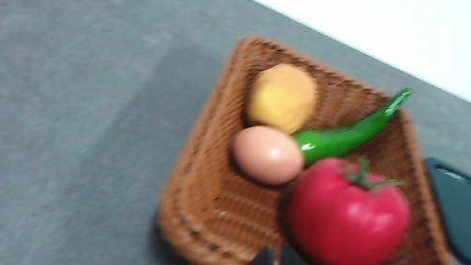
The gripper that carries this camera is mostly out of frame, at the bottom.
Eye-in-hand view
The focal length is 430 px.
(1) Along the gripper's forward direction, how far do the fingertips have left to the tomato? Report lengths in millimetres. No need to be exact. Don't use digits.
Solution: One hundred thirty-five millimetres
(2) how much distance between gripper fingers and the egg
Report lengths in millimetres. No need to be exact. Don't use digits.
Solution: Two hundred nine millimetres
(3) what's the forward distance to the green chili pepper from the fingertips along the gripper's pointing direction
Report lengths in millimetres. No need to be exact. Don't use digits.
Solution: Two hundred ninety-two millimetres
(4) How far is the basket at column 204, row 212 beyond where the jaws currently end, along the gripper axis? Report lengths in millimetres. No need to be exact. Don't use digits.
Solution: One hundred sixty-three millimetres
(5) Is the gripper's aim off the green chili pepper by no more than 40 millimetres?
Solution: No
